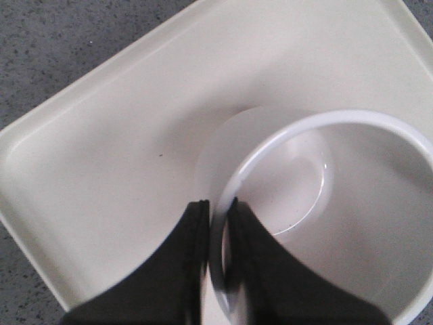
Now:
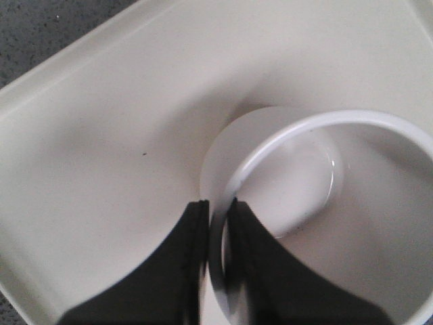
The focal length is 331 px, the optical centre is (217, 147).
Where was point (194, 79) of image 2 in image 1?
[203, 90]
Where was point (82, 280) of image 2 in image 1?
[107, 265]
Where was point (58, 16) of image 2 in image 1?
[91, 42]
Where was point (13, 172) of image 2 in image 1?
[51, 170]
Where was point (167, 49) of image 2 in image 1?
[180, 66]
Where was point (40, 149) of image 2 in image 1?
[74, 151]
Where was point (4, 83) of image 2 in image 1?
[46, 97]
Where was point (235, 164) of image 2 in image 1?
moved
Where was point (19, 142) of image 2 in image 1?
[58, 145]
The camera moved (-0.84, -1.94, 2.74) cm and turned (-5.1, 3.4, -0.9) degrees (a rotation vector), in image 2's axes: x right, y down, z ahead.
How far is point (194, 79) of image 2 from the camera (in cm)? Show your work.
Same point in image 1: (203, 90)
Lens distortion: small
With the camera's turn undone = (203, 90) rotated by (5.1, -3.4, 0.9) degrees = (184, 58)
Shift in y = 58 - 79 = -21 px
Pixels from centre = 58 - 147 = -89 px
Depth = (focal length × move down - pixels from centre × move ahead) / shift = (331 × (-1.94) - (-89) × 2.74) / (-21) = (-642.14 - (-243.86)) / (-21) = -398.28 / (-21) = 19.0 cm
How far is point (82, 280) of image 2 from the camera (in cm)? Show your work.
Same point in image 1: (107, 265)
Lens distortion: small
With the camera's turn undone = (107, 265) rotated by (5.1, -3.4, 0.9) degrees = (86, 233)
Shift in y = 233 - 280 = -47 px
Pixels from centre = 233 - 147 = 86 px
Depth = (focal length × move down - pixels from centre × move ahead) / shift = (331 × (-1.94) - 86 × 2.74) / (-47) = (-642.14 - 235.64) / (-47) = -877.78 / (-47) = 18.7 cm
